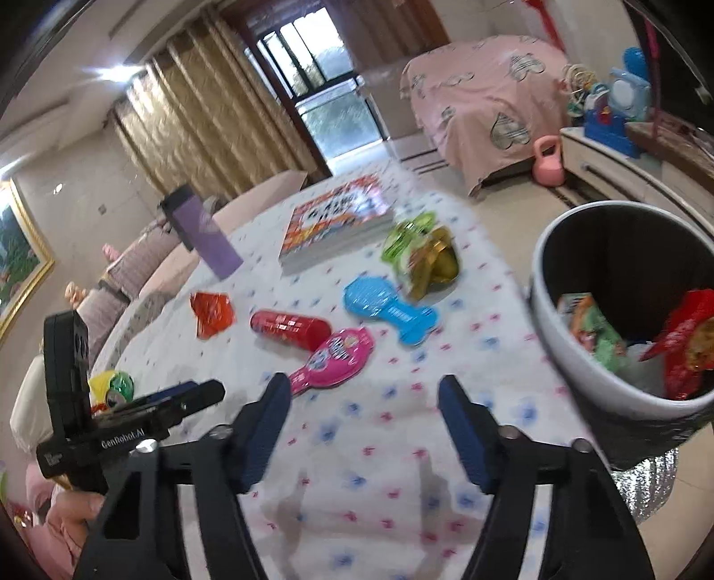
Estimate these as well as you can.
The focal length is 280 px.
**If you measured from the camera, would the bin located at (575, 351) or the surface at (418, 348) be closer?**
The bin located at (575, 351).

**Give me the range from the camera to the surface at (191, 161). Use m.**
1.867m.

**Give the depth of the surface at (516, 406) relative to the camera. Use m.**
0.135m.

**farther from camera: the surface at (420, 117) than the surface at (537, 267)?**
Yes.

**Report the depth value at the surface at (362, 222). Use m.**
0.322m.

